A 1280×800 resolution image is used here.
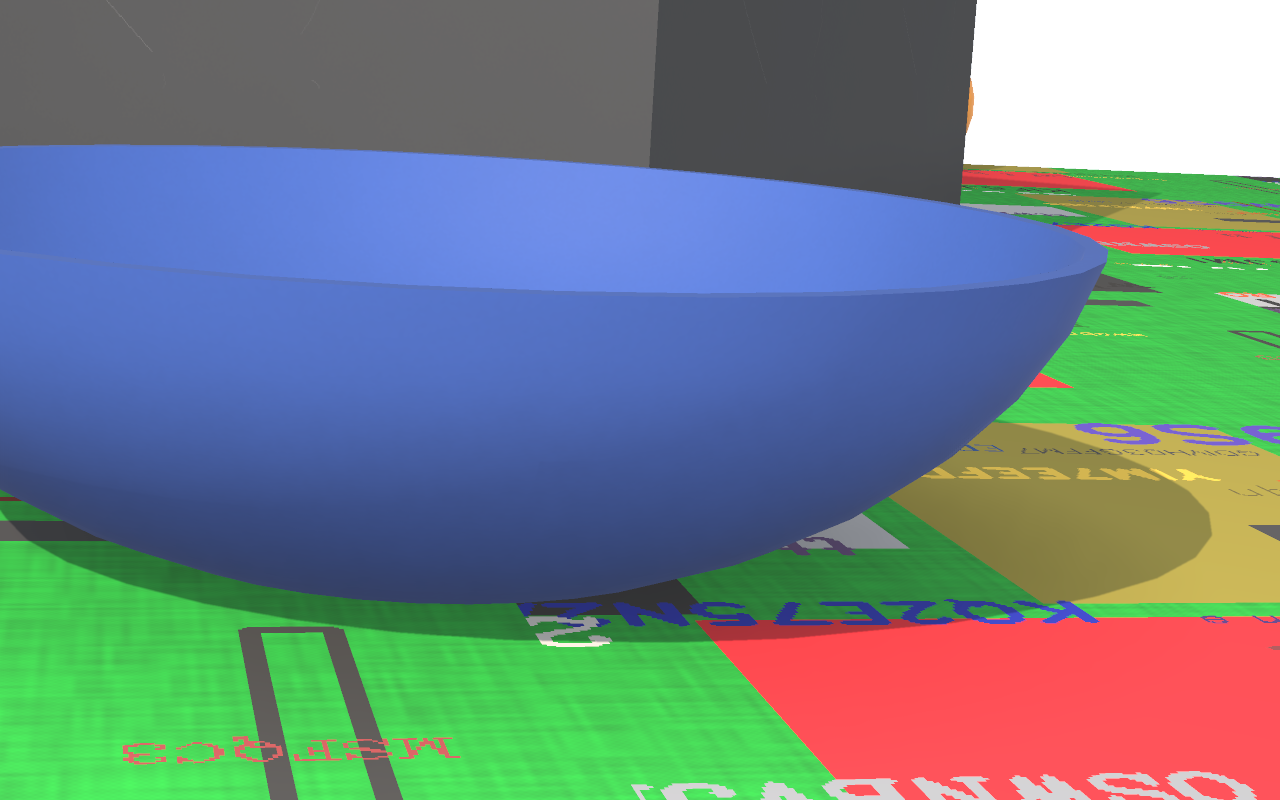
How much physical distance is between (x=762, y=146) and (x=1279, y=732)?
1.052 feet

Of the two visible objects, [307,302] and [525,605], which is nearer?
[307,302]

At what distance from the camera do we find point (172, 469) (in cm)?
24.3

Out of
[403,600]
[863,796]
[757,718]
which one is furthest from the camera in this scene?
[403,600]

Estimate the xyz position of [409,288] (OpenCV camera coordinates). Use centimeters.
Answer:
(-2.3, -1.1, 22.3)

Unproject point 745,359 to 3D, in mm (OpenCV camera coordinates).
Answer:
(11, -4, 236)

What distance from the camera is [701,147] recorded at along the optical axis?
1.674 ft

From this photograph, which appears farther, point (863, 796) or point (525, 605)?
point (525, 605)

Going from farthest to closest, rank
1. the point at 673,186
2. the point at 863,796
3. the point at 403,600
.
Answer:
the point at 673,186, the point at 403,600, the point at 863,796

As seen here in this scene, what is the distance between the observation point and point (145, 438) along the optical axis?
0.786 feet

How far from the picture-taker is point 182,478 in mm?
244

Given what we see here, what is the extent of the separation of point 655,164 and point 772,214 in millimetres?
105

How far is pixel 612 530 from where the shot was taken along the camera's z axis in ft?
0.829

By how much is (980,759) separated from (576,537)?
5.1 centimetres

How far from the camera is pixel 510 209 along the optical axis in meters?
0.397

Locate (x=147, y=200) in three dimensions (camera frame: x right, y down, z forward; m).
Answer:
(-0.082, -0.033, 0.377)

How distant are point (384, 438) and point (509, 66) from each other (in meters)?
0.266

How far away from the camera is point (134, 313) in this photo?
0.228 metres

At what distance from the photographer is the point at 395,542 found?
25.1cm

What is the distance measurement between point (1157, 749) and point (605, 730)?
59 mm

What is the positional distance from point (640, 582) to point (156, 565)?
0.064 m

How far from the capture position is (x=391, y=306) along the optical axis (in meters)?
0.224
